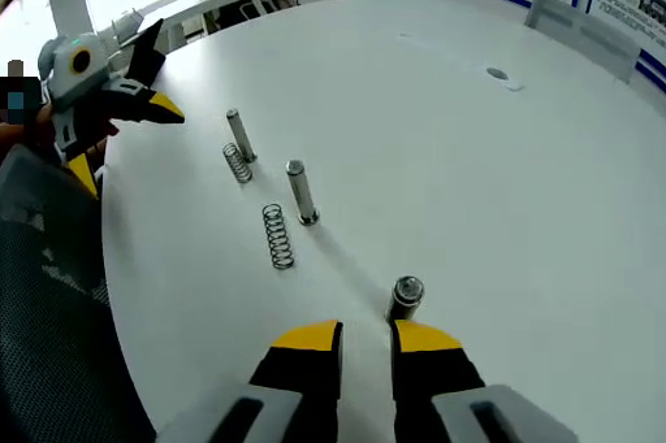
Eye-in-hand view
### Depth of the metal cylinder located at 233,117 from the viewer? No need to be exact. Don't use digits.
two hundred twelve millimetres

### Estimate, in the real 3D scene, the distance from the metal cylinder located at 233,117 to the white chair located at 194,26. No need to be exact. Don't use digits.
four thousand five hundred two millimetres

